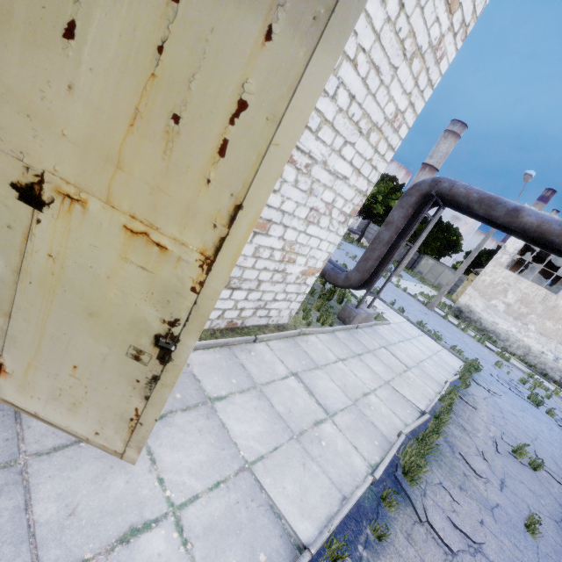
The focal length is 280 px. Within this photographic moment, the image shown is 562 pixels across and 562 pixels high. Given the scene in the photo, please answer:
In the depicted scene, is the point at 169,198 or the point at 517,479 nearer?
the point at 169,198

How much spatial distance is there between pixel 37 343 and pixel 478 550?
6.21 m

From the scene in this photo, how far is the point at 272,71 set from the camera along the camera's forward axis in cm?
149

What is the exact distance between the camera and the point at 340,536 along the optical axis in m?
3.29

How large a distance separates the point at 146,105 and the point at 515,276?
27.7 meters

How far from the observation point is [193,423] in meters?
3.61

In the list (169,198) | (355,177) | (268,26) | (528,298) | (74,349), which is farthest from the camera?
(528,298)

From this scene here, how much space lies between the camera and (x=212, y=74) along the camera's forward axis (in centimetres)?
152

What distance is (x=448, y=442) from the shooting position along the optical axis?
6.30m

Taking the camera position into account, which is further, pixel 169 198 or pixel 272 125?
pixel 169 198

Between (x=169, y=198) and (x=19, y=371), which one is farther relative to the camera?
(x=19, y=371)

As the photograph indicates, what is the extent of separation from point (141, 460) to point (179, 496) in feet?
1.76

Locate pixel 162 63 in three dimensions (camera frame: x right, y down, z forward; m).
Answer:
(-0.64, -1.18, 1.52)

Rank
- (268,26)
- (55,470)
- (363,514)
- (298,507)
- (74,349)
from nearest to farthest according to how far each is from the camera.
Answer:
(268,26) < (74,349) < (55,470) < (298,507) < (363,514)

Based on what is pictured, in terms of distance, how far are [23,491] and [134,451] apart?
91 centimetres

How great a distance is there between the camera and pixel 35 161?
1747mm

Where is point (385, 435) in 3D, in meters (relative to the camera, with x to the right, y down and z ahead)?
(2.01, 2.96, 5.39)

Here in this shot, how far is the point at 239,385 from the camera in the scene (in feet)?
15.1

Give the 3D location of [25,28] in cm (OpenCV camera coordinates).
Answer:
(-139, -137, 153)

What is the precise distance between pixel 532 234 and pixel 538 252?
118ft

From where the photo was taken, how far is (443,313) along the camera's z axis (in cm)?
2344

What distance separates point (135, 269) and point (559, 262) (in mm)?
44602

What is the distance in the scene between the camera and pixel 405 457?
5.02m
